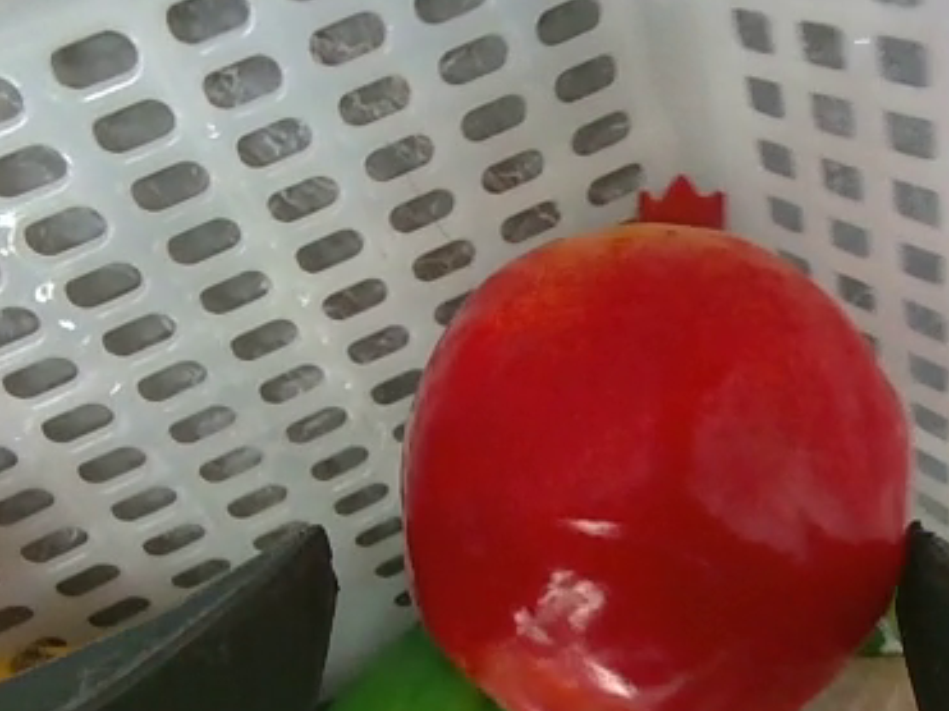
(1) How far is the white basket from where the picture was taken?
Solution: Roughly 13.8 cm
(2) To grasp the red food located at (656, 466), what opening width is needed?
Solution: Roughly 7.0 cm
